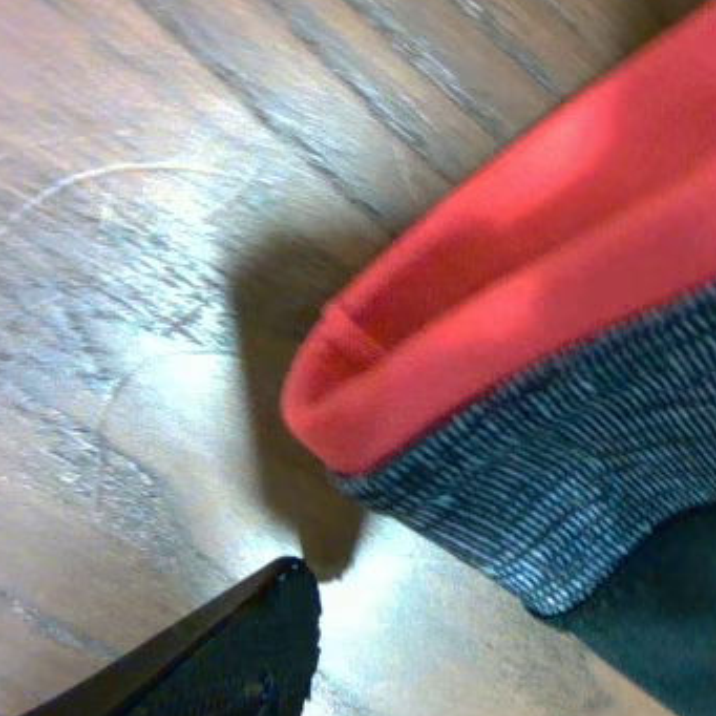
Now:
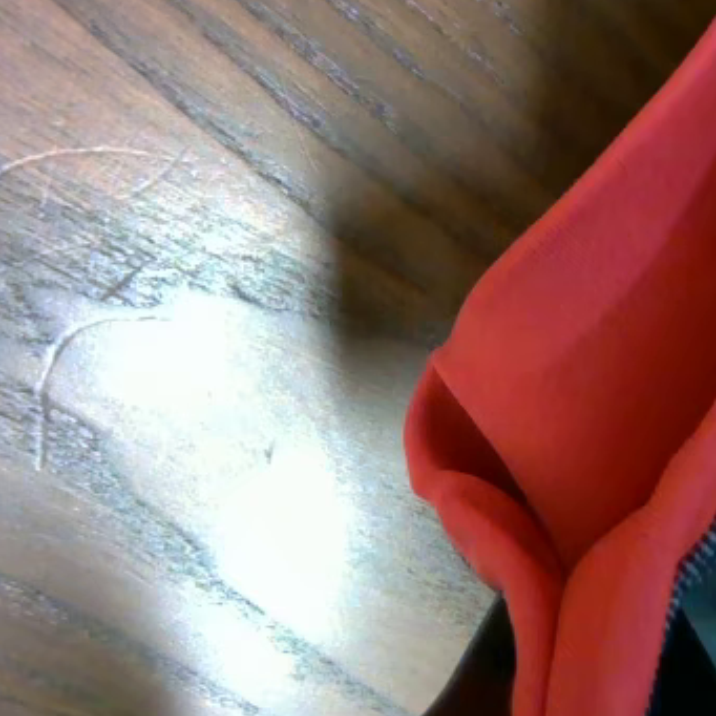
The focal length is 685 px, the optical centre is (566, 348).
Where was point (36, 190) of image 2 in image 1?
[96, 209]
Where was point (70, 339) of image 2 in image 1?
[129, 376]
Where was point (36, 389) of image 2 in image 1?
[93, 429]
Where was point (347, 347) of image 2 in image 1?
hidden
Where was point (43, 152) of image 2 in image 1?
[104, 166]
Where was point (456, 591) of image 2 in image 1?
[540, 669]
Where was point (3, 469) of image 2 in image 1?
[58, 512]
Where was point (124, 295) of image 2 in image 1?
[190, 331]
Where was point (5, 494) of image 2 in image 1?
[57, 536]
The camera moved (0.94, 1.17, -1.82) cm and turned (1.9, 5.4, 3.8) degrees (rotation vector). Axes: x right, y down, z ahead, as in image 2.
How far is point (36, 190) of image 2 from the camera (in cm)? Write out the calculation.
Same point in image 1: (96, 209)
Lens distortion: too large to triangulate
Depth: about 9.2 cm
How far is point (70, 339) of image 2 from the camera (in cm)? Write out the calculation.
Same point in image 1: (129, 376)
Lens distortion: too large to triangulate
Depth: about 10.0 cm
